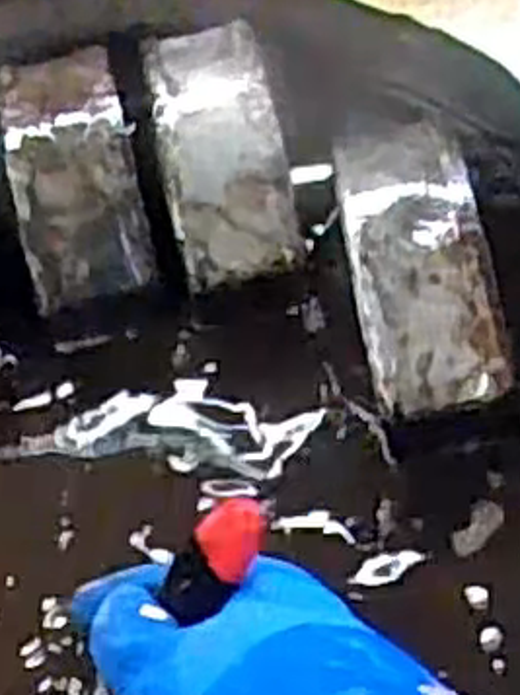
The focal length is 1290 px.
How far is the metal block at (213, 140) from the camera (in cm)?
63.3
